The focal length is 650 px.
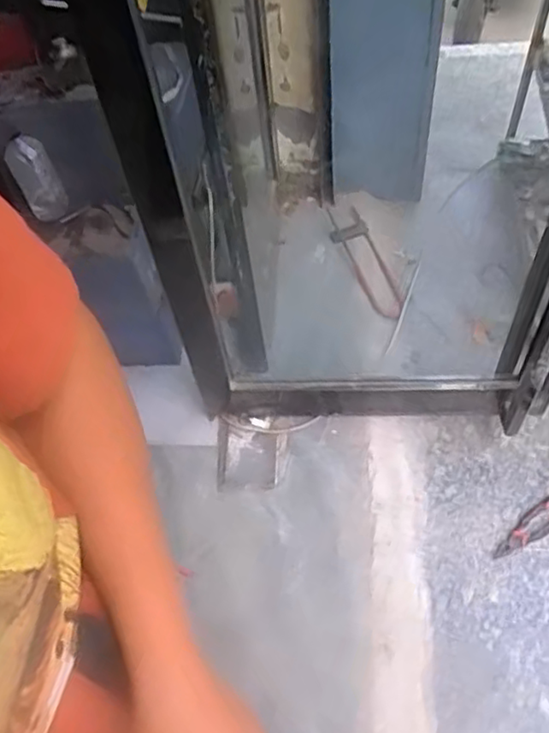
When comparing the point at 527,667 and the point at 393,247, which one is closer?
the point at 527,667

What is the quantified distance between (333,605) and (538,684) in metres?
0.420

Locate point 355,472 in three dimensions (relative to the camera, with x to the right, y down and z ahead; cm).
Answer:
(18.9, 24.9, 152.2)

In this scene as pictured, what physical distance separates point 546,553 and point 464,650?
0.902 feet

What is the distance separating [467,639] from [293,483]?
1.611 ft

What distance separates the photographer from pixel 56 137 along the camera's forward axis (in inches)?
52.19

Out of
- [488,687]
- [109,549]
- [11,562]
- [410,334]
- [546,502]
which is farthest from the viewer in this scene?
[410,334]

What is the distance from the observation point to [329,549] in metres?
1.436

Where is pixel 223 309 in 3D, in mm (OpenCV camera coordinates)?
(-141, -157, 1805)

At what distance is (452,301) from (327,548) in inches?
30.30

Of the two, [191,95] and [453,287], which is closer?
[191,95]

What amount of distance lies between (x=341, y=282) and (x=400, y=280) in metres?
0.166

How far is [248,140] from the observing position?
1.728m

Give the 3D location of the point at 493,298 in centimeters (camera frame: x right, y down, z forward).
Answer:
(58.4, -17.9, 177.1)

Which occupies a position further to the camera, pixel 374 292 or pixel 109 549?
pixel 374 292

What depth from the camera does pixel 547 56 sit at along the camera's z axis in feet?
5.332

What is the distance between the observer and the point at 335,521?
1.473 m

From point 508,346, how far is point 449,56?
44.94 inches

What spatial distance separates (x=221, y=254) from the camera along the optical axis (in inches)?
66.37

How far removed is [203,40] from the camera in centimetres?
94.3

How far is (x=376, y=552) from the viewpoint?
1415mm

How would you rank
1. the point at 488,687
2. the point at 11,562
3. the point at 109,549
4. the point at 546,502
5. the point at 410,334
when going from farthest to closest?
the point at 410,334 → the point at 546,502 → the point at 488,687 → the point at 109,549 → the point at 11,562

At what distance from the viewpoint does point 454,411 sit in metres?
1.571
